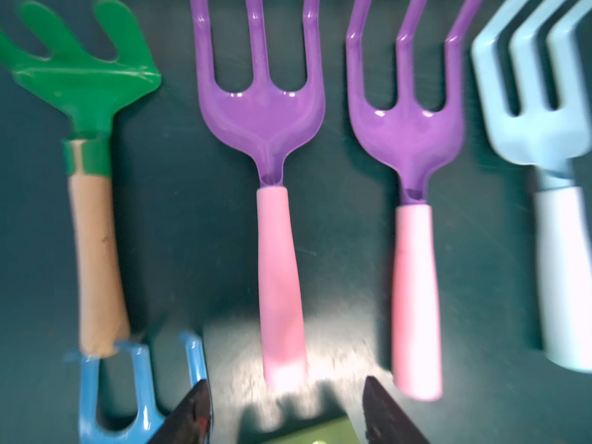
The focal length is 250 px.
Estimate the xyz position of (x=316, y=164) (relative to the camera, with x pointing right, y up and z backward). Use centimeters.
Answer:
(1.2, 3.2, -15.1)

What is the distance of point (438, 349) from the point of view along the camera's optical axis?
14.1cm

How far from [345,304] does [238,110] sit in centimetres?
12.4

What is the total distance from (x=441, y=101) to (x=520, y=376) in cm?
17.5

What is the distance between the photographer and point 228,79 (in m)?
0.145

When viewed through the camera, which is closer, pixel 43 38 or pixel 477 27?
pixel 43 38

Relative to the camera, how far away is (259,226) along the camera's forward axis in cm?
13.4

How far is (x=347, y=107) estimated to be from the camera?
0.153 m

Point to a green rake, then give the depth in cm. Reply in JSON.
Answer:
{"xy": [89, 88], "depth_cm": 12.8}

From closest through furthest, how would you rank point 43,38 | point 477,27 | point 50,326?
1. point 43,38
2. point 50,326
3. point 477,27

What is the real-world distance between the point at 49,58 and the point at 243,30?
0.098 meters

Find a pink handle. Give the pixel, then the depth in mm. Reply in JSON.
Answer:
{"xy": [282, 292], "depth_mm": 131}

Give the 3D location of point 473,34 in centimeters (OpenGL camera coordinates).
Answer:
(10.8, 10.7, -15.9)

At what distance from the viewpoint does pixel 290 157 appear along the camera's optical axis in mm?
149

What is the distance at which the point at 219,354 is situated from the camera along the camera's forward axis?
0.146 metres

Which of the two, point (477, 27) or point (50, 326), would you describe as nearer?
point (50, 326)

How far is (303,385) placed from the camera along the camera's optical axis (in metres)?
0.151

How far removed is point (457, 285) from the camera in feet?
0.528

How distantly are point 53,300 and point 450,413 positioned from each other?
0.831 feet
